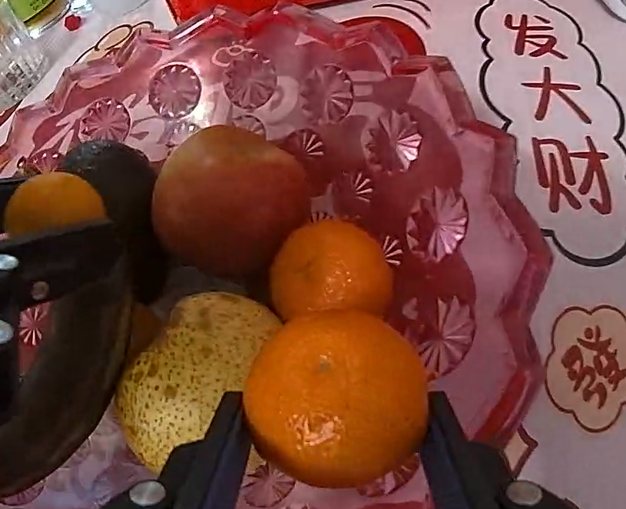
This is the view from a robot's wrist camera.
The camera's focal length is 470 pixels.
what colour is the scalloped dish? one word Pink
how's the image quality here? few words Usable but slightly soft and grainy
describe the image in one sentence A dark gripper is holding an orange citrus fruit over a pink scalloped dish of assorted fruit, on a white cloth with red Chinese characters.
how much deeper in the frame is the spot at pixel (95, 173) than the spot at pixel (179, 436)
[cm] 5.4
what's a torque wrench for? It tightens bolts or nuts to a set torque.
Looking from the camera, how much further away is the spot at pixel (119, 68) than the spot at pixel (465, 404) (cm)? 10.3
